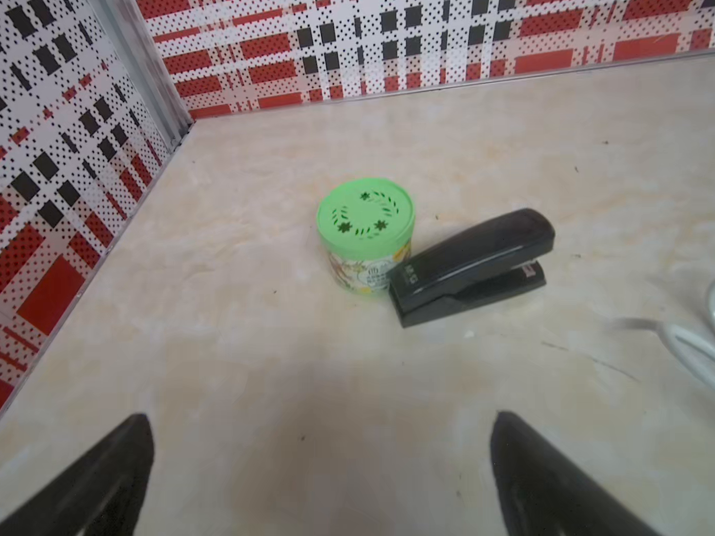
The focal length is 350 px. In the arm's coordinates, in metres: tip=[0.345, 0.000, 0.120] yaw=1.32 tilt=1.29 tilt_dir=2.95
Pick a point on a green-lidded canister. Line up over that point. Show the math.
Green-lidded canister: at (366, 216)
Where the gripper would land: (365, 523)
Offset right in the picture: about 0.023 m
Offset up in the picture: about 0.151 m
Picture right, in the arm's axes = (cos(yaw), sin(yaw)) = (cos(1.32), sin(1.32)) = (0.248, 0.969)
Picture up, in the arm's axes = (-sin(yaw), cos(yaw)) = (-0.969, 0.248)
Move = offset right * picture right + offset up * picture up = 0.023 * (0.248, 0.969) + 0.151 * (-0.969, 0.248) = (-0.141, 0.060) m
Goal = tip + move = (0.345, 0.000) + (-0.141, 0.060) = (0.204, 0.060) m
Length of the move = sqrt((-0.141)^2 + 0.060^2) = 0.153 m
Lined up to begin with (within 0.02 m)? 0.153 >= 0.02, so no
